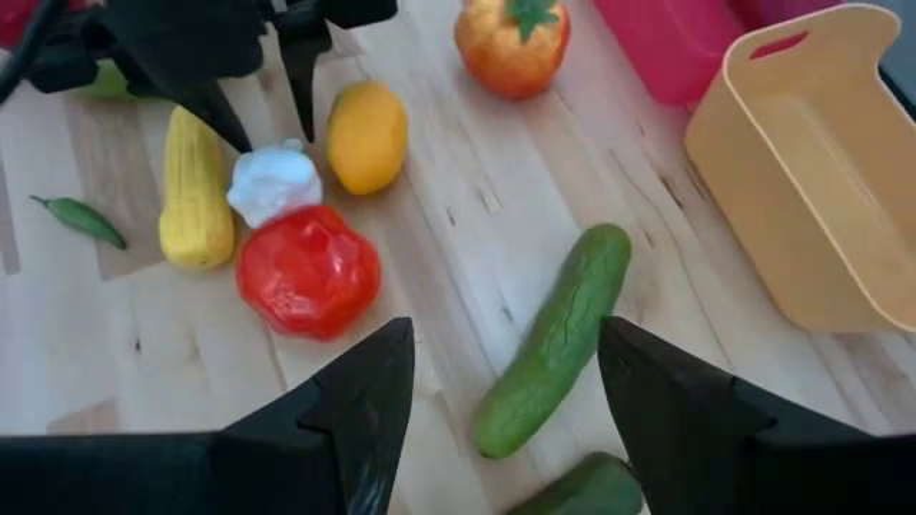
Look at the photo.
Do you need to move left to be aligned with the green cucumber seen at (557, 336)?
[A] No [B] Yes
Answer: [A] No
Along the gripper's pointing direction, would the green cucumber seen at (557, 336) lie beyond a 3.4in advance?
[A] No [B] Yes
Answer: [B] Yes
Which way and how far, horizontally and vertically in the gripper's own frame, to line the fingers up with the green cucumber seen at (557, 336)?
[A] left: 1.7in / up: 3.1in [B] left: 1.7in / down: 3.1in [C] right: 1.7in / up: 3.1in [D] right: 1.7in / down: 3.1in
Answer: [D] right: 1.7in / down: 3.1in
